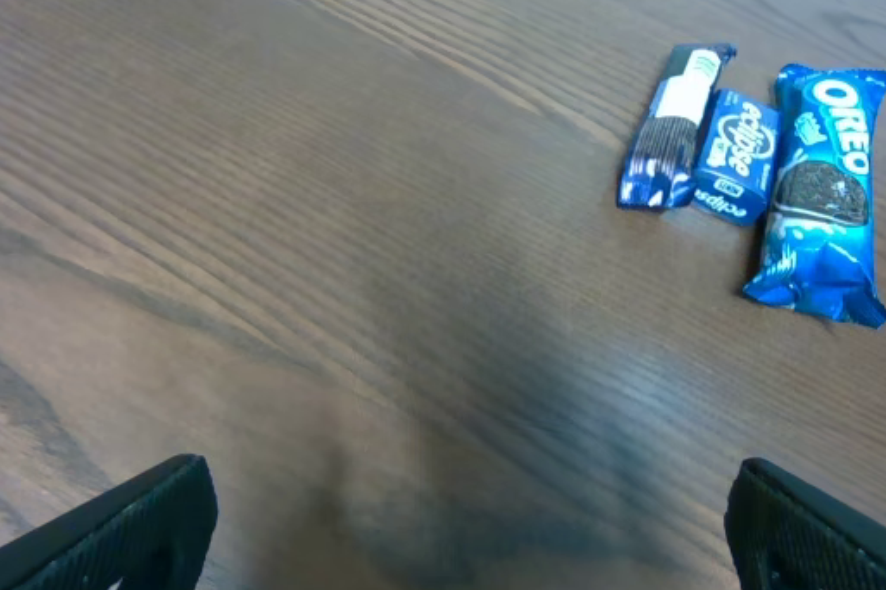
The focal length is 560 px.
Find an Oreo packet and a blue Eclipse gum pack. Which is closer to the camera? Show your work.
Oreo packet: at (814, 280), depth ~ 23.0 cm
Blue Eclipse gum pack: at (733, 173), depth ~ 26.6 cm
Comparison: 23.0 < 26.6
Closer: Oreo packet
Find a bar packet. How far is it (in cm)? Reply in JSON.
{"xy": [657, 182], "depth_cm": 25.8}
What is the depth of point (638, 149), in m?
0.265
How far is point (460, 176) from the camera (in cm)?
26.5
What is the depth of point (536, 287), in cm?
23.8
